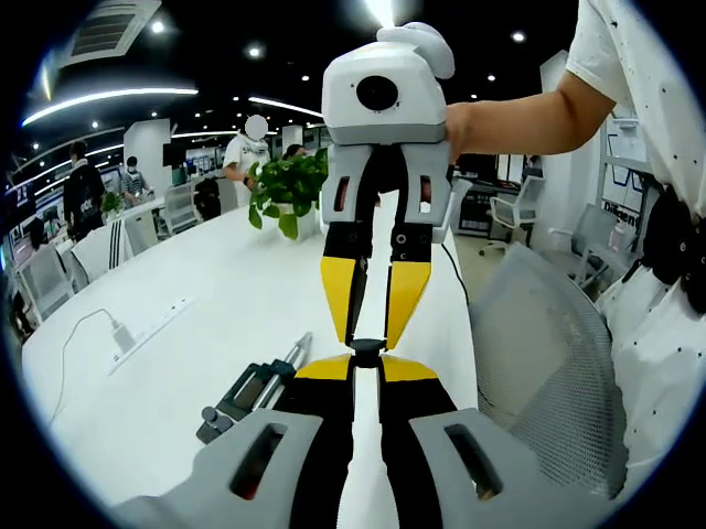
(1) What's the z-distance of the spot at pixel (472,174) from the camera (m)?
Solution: 2.979
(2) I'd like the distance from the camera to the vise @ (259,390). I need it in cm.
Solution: 23.0
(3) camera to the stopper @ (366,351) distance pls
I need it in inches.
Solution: 4.6
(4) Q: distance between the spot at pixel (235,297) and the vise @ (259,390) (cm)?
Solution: 28.0
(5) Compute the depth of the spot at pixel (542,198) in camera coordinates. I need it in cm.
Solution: 190.4
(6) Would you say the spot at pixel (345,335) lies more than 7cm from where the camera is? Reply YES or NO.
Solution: YES
